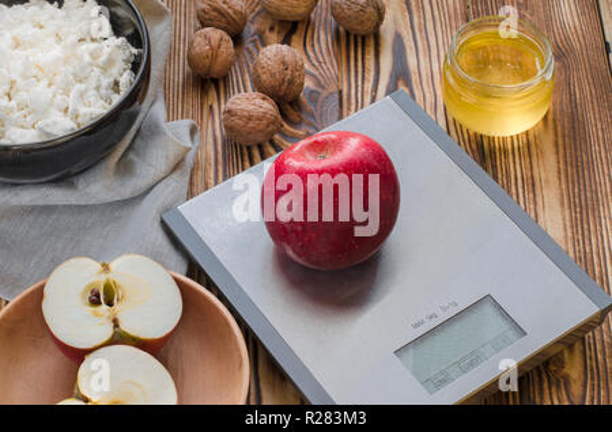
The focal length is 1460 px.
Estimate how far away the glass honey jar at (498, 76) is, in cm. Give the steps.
Endpoints: (498, 15), (498, 137)
True size ≈ 7.9 cm
Size in pixels = 137 − 15 = 122 px
Depth = focal length × true size ÷ size in pixels = 1460 × 7.9 ÷ 122 = 94.5 cm
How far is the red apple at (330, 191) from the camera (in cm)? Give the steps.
Endpoints: (260, 200), (400, 200)
True size ≈ 8.0 cm
Size in pixels = 400 − 260 = 140 px
Depth = focal length × true size ÷ size in pixels = 1460 × 8.0 ÷ 140 = 83.4 cm
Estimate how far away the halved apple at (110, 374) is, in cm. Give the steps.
Endpoints: (57, 402), (178, 402)
True size ≈ 6.7 cm
Size in pixels = 178 − 57 = 121 px
Depth = focal length × true size ÷ size in pixels = 1460 × 6.7 ÷ 121 = 80.8 cm
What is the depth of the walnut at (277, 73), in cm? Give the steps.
Endpoints: (278, 43), (279, 102)
True size ≈ 3.9 cm
Size in pixels = √((279 − 278)² + (102 − 43)²) = 59 px
Depth = focal length × true size ÷ size in pixels = 1460 × 3.9 ÷ 59 = 96.5 cm
